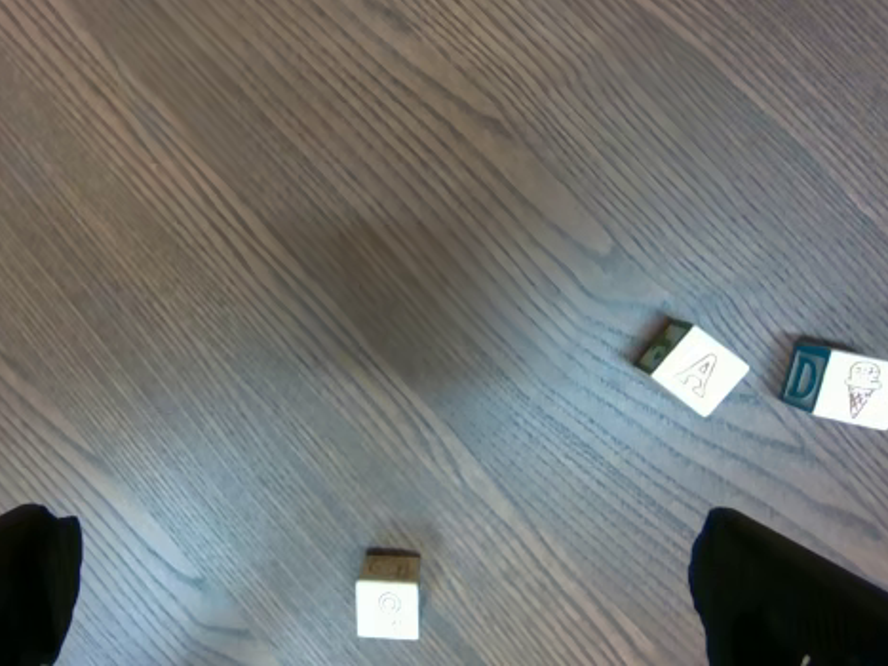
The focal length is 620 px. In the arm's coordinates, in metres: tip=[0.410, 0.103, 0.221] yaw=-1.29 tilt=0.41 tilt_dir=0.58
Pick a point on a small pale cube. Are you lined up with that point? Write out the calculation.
Small pale cube: at (386, 587)
Spot straight below the gripper: (415, 363)
Offset right in the picture ~ -0.011 m
Offset up in the picture ~ -0.108 m
Picture right, in the arm's axes = (cos(yaw), sin(yaw)) = (cos(-1.29), sin(-1.29)) = (0.277, -0.961)
Picture up, in the arm's axes = (-sin(yaw), cos(yaw)) = (0.961, 0.277)
Move = offset right * picture right + offset up * picture up = -0.011 * (0.277, -0.961) + (-0.108) * (0.961, 0.277) = (-0.107, -0.019) m
Goal = tip + move = (0.410, 0.103) + (-0.107, -0.019) = (0.303, 0.084) m
Distance to move = sqrt((-0.107)**2 + (-0.019)**2) = 0.109 m
Lined up (within 0.02 m)? 0.109 >= 0.02, so no
